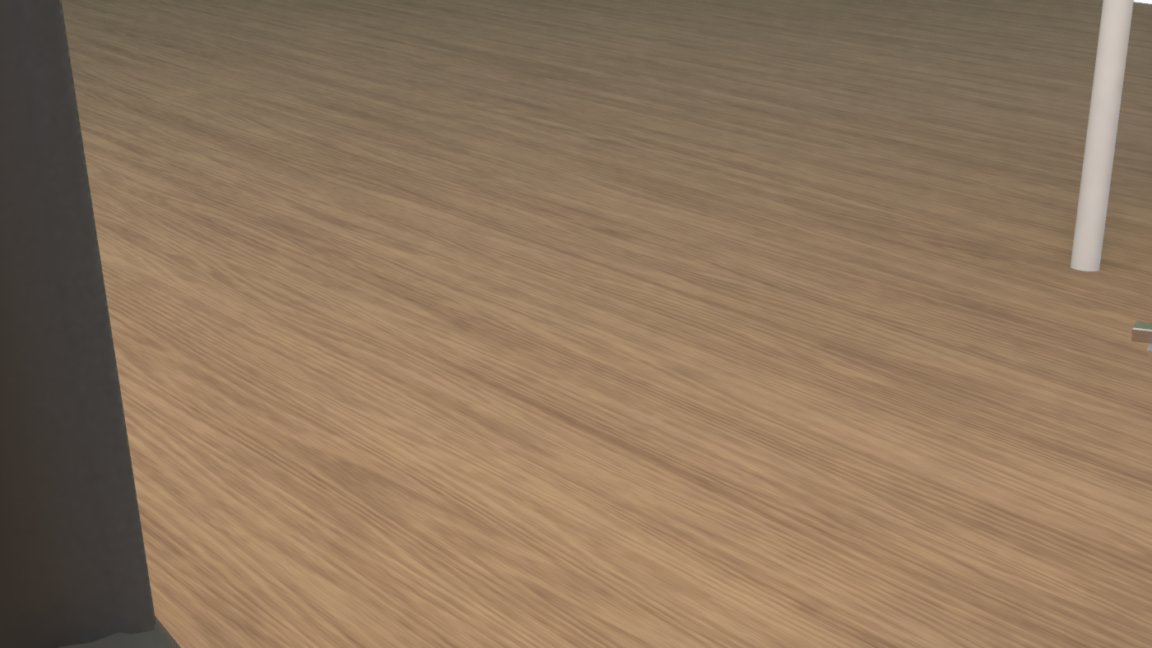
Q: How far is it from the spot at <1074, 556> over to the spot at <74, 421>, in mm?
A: around 741 millimeters
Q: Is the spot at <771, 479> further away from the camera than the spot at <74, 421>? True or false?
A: true
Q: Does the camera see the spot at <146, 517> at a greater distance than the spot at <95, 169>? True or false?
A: false
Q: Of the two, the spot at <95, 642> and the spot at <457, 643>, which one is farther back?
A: the spot at <457, 643>
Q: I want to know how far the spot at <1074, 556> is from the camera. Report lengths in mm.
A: around 1088 millimeters
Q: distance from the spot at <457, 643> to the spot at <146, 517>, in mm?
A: around 239 millimeters
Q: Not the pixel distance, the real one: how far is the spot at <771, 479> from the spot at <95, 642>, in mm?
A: around 733 millimeters
